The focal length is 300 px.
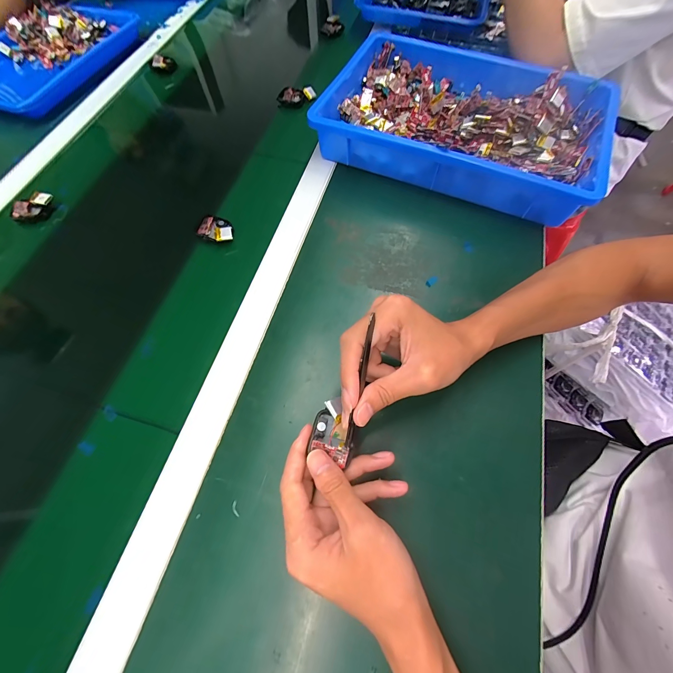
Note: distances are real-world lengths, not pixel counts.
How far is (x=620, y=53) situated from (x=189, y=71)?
2.221 m

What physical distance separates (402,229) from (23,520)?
85.8 centimetres

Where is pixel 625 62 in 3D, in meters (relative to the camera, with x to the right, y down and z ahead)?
(0.459, -0.436, 0.485)

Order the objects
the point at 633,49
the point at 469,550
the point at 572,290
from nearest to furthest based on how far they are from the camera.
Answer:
1. the point at 469,550
2. the point at 572,290
3. the point at 633,49

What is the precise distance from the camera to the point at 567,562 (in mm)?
342

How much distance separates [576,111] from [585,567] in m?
0.590

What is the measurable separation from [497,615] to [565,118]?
23.76 inches

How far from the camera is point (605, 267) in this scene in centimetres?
30.4

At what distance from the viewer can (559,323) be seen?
310mm

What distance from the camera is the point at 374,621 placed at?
0.191 m

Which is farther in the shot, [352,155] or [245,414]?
[352,155]

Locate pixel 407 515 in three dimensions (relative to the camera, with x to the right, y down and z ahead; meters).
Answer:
(0.062, 0.158, 0.269)

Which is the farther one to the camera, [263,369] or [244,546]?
[263,369]

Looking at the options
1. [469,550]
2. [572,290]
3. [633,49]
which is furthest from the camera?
[633,49]

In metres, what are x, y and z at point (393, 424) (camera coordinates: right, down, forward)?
(0.056, 0.088, 0.304)

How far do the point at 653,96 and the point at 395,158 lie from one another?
555mm

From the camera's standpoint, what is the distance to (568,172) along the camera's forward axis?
0.402 m

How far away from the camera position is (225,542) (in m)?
0.263

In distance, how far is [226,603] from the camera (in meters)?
0.245

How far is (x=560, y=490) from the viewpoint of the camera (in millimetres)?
383

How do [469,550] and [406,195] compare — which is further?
[406,195]

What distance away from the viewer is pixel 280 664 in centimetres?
22.9

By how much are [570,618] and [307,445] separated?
0.356 m
